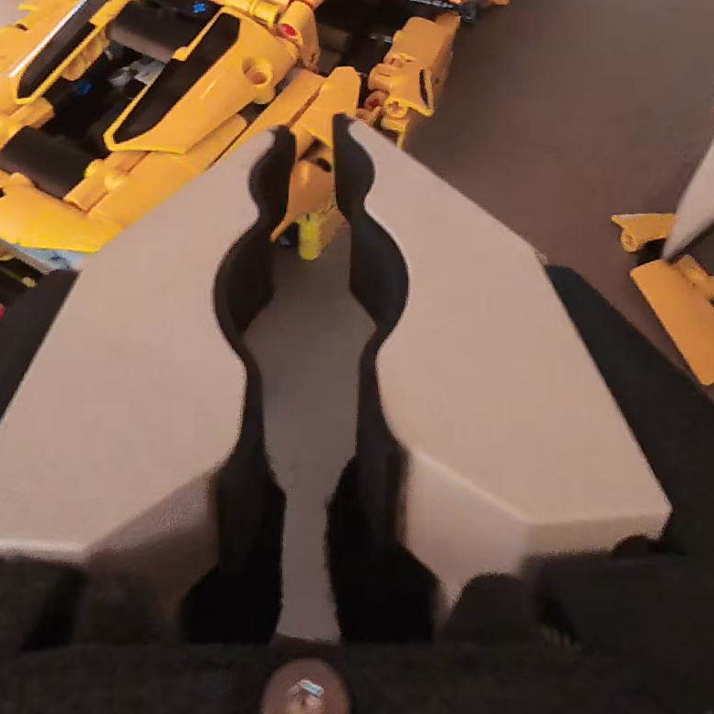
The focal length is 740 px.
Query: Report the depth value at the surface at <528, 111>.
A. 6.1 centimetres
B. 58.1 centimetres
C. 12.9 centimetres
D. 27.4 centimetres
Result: D
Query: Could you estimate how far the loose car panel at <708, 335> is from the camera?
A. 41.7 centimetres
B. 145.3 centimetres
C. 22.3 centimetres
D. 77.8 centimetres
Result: C
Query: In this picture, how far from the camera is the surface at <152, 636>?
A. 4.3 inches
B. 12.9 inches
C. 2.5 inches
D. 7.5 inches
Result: C
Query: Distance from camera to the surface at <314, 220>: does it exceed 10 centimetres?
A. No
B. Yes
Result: B
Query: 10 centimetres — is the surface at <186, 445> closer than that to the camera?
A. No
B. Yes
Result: B
